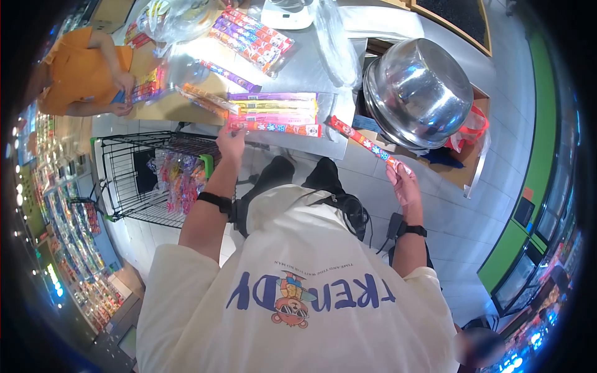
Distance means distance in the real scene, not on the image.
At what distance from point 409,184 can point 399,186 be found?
0.131 feet

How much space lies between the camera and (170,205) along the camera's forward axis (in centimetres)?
88.0

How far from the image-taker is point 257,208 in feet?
1.755

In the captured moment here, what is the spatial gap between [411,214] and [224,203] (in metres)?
0.470

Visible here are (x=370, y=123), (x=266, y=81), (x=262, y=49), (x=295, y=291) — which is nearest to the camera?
(x=295, y=291)

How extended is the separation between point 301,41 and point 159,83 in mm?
590

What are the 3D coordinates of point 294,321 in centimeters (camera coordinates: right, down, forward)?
(-0.3, 16.5, 19.6)

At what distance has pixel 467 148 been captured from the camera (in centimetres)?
53.4

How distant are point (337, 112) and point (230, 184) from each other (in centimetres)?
35.3

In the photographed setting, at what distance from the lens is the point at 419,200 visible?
46.0 cm

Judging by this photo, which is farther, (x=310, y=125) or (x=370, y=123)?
(x=370, y=123)

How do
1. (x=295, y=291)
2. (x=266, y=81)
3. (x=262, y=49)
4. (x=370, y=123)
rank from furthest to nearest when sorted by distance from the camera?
1. (x=370, y=123)
2. (x=266, y=81)
3. (x=262, y=49)
4. (x=295, y=291)

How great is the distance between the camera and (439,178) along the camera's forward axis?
4.245 feet

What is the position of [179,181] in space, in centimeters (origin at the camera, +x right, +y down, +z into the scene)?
(-58.4, -3.3, 81.8)

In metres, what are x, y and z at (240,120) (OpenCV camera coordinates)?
(-0.173, -0.210, 0.546)

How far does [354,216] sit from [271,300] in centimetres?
34.1

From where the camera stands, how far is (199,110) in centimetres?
57.8

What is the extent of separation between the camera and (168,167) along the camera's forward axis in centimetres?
84.0

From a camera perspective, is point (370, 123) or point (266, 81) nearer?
point (266, 81)

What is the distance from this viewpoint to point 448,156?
66.9cm

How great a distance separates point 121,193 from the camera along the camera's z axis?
0.796 meters

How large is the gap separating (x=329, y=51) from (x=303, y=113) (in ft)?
0.666
